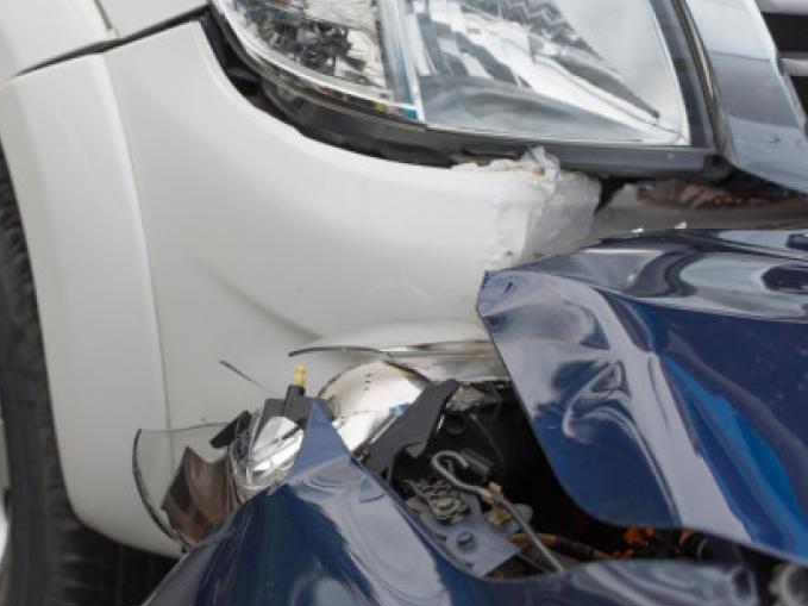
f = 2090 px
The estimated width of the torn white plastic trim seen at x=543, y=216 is thirteen centimetres.
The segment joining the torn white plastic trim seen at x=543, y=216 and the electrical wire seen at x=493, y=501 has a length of thirty-eight centimetres.
